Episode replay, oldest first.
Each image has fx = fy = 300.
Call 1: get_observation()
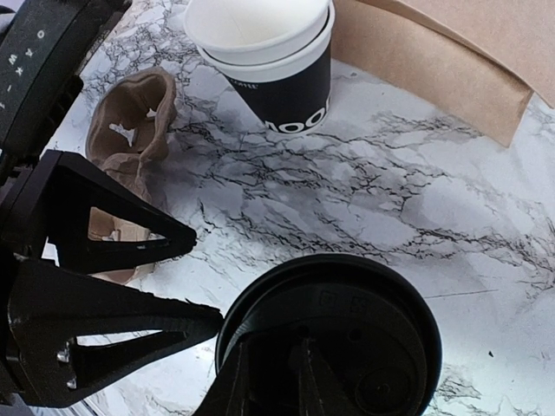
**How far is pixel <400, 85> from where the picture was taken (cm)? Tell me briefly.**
Somewhere near 23.6 cm.

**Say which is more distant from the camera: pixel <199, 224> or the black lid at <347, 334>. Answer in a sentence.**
I'd go with pixel <199, 224>.

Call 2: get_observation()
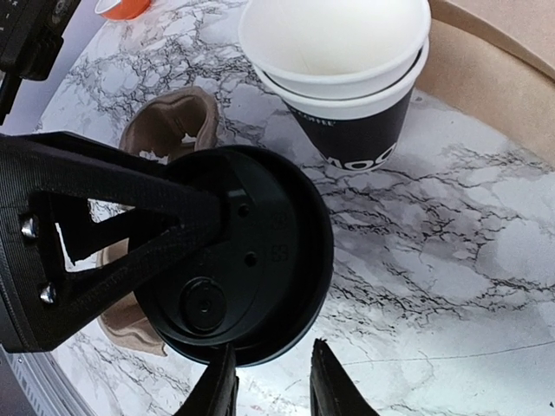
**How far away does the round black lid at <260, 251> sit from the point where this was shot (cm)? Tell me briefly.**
About 10.5 cm from the camera.

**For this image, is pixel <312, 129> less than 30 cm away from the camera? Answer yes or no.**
Yes.

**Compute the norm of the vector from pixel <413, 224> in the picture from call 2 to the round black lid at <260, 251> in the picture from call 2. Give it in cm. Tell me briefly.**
Roughly 13.6 cm.

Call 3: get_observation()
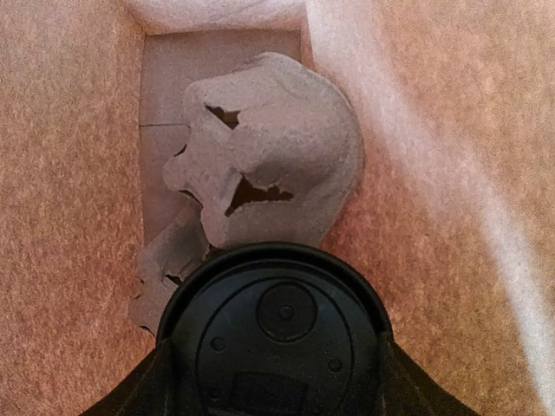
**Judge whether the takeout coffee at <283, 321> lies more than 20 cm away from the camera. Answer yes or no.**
No.

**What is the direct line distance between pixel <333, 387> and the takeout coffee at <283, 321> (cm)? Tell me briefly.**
Roughly 2.7 cm.

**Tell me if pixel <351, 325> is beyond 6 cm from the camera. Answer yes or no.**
Yes.

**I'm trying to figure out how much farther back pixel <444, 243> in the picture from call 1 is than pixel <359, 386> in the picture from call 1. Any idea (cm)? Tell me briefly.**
Roughly 11.5 cm farther from the camera.

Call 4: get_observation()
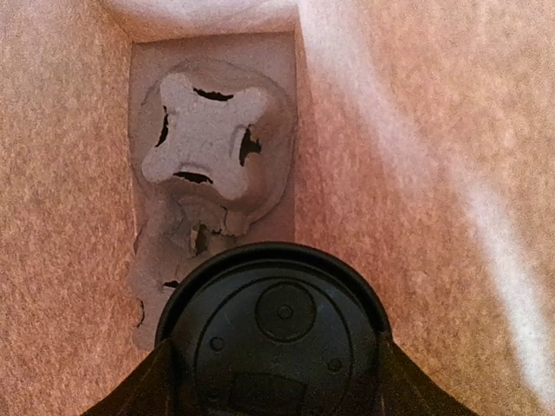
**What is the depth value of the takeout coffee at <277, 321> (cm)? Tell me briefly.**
Maybe 7.9 cm.

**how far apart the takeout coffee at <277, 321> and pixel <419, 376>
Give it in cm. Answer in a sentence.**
I'd say 4.1 cm.

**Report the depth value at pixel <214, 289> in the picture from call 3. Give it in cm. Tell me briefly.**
9.0 cm from the camera.

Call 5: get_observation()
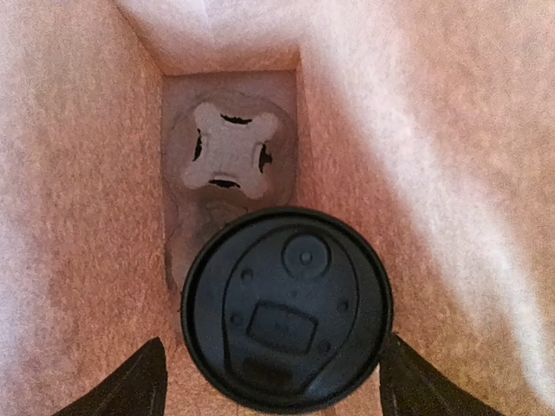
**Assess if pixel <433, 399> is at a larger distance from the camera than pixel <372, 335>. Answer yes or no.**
No.

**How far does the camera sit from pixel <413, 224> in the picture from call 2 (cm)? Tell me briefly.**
Around 19.3 cm.

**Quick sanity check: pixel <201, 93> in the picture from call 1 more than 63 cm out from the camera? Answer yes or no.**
No.

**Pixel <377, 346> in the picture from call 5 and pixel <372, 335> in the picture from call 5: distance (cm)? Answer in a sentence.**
My estimate is 0.5 cm.

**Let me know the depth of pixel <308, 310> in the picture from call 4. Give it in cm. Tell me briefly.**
8.0 cm.

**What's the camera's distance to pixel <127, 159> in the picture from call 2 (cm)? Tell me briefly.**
Somewhere near 13.1 cm.

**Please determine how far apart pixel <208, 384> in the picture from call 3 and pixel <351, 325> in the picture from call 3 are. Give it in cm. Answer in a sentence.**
I get 4.8 cm.

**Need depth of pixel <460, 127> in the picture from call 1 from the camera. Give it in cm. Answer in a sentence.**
I'd say 21.7 cm.

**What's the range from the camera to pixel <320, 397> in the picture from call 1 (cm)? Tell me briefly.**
Estimated at 6.2 cm.

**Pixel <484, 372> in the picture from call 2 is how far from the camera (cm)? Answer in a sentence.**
That's 14.6 cm.

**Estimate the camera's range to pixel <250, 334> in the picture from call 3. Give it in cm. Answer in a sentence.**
Its depth is about 8.7 cm.

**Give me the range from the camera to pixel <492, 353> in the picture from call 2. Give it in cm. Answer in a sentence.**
I'd say 14.8 cm.

